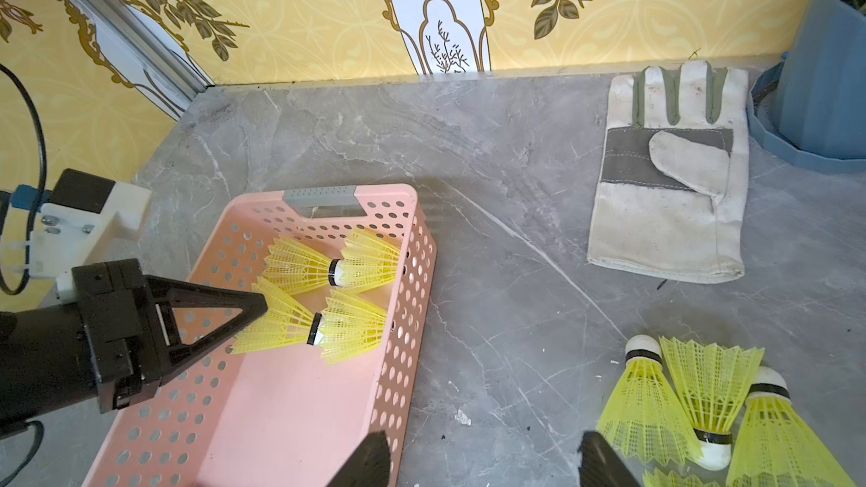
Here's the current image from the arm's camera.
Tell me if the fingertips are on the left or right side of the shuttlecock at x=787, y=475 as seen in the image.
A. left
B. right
A. left
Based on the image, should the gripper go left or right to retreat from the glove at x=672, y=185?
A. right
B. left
B. left
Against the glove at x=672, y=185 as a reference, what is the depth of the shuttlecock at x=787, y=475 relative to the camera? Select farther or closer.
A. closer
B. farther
A. closer
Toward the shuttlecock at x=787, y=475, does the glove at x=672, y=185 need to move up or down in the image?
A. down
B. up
A. down
